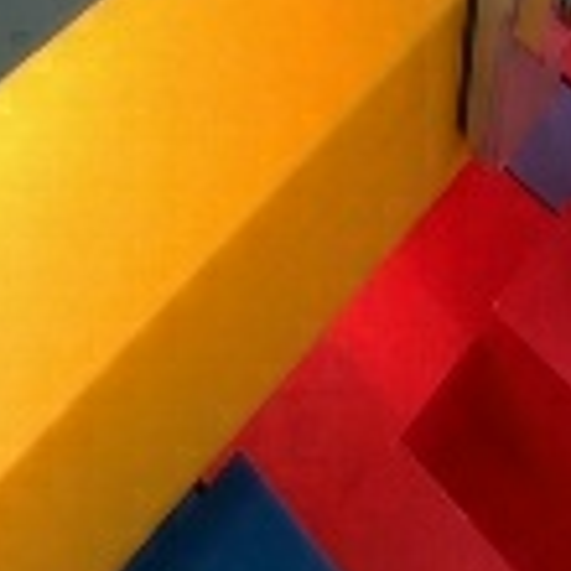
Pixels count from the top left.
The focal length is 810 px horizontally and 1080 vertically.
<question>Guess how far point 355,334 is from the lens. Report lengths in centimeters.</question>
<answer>I'd estimate 20.6 centimeters.</answer>
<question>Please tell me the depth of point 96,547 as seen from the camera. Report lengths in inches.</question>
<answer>Maybe 4.4 inches.</answer>
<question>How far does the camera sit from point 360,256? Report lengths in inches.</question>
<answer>The depth is 5.0 inches.</answer>
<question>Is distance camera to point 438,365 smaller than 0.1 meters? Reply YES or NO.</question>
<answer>NO</answer>
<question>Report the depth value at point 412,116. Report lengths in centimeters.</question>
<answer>It's about 11.7 centimeters away.</answer>
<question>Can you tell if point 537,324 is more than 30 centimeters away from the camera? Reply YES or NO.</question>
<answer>NO</answer>
